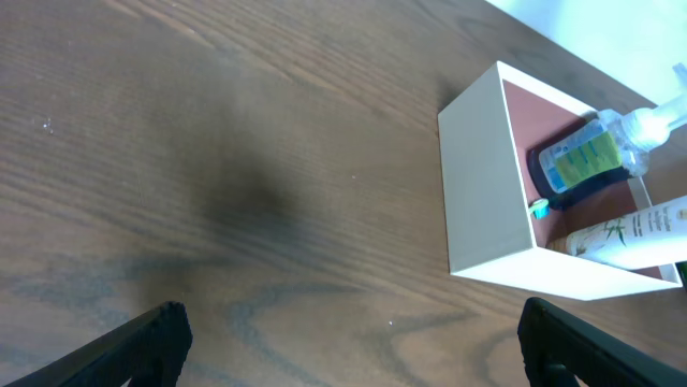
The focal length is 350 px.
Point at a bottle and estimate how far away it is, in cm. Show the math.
Position in the image: (597, 157)
Edge pixels: (599, 113), (627, 178)
Size in pixels = sqrt((627 - 599)**2 + (178 - 113)**2) = 71 px
Physical size ~ 7.3 cm
Depth = focal length * physical size / size in pixels = 350 * 7.3 / 71 = 36.0 cm
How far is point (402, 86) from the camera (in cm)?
40.0
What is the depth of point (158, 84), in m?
0.272
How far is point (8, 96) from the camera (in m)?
0.224
